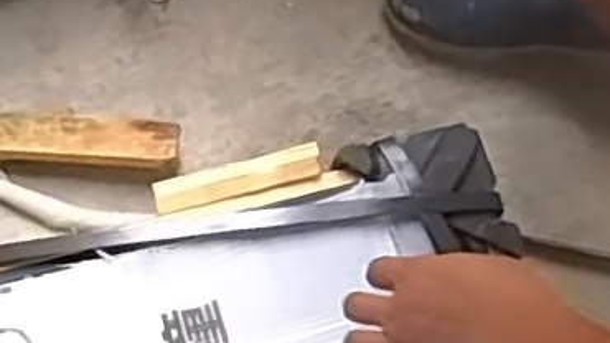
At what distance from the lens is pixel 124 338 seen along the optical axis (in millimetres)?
709

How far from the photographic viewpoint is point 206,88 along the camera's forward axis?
856 millimetres

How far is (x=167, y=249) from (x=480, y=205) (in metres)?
0.249

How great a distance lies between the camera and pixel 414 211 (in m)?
0.759

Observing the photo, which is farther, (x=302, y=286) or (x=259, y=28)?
(x=259, y=28)

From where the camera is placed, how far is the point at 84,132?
78.7cm

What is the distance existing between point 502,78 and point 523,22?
0.070m

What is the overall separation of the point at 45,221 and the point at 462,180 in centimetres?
35.3

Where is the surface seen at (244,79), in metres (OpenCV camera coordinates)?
(-0.056, -0.084, 0.861)

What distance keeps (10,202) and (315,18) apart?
1.072ft

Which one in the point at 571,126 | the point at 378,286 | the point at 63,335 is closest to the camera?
the point at 378,286

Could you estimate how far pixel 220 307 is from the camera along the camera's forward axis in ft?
2.372

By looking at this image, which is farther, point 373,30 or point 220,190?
point 373,30

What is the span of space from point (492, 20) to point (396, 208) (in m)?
0.183

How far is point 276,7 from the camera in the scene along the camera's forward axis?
883 millimetres

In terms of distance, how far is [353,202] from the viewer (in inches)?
29.65

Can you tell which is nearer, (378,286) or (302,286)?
(378,286)

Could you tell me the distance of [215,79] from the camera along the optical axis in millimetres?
859

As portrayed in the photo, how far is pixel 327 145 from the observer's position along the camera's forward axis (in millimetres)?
843

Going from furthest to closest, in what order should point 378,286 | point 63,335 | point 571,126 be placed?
1. point 571,126
2. point 63,335
3. point 378,286

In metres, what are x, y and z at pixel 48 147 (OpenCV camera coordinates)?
(-0.220, -0.021, 0.781)

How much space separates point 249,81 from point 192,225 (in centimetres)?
18.2

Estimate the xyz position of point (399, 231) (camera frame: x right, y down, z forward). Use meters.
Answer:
(0.073, 0.048, 0.755)
